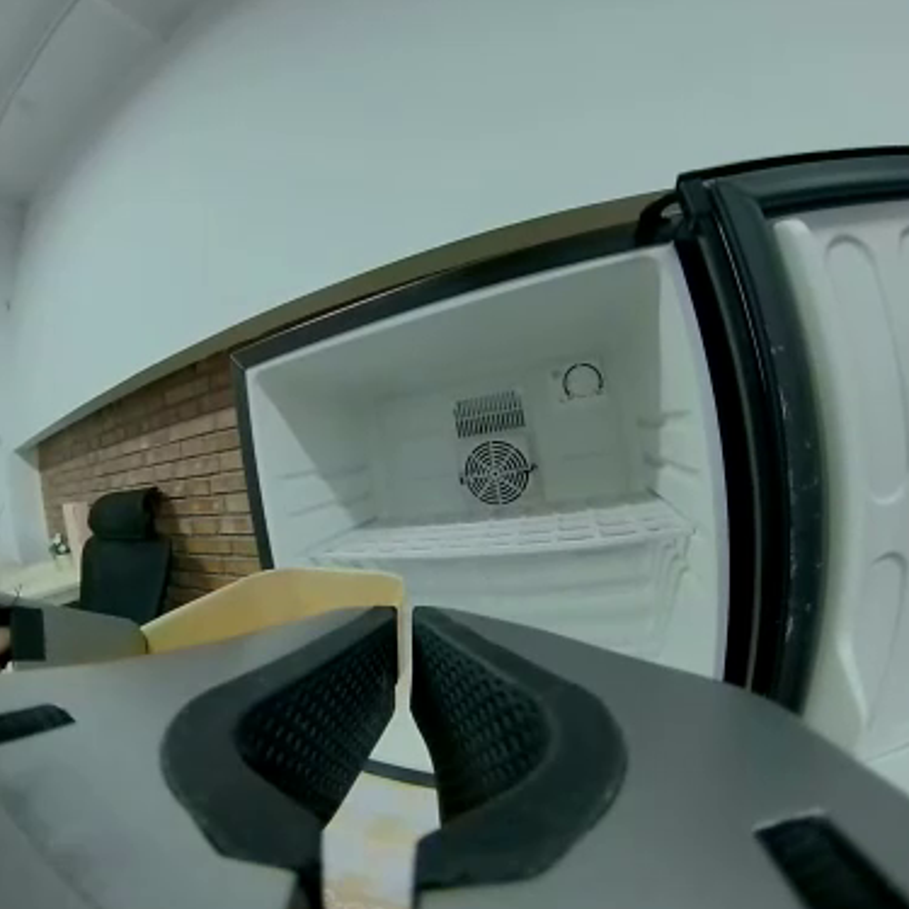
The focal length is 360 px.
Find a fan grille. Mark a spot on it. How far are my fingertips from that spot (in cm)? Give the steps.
Where the fingertips would meet: pixel (382, 603), depth: about 10.7 cm
Fan grille: pixel (495, 473), depth: about 45.6 cm
Ahead = object depth - fingertip depth = 45.6 - 10.7 = 34.9 cm
Right of the fingertips: about 12.2 cm
Down from the fingertips: about 0.2 cm
Distance = sqrt(ahead^2 + right^2 + down^2) = sqrt(34.9^2 + 12.2^2 + 0.2^2) = 37.0 cm
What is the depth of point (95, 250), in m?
1.065
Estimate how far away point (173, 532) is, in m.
1.088
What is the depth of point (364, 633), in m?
0.088
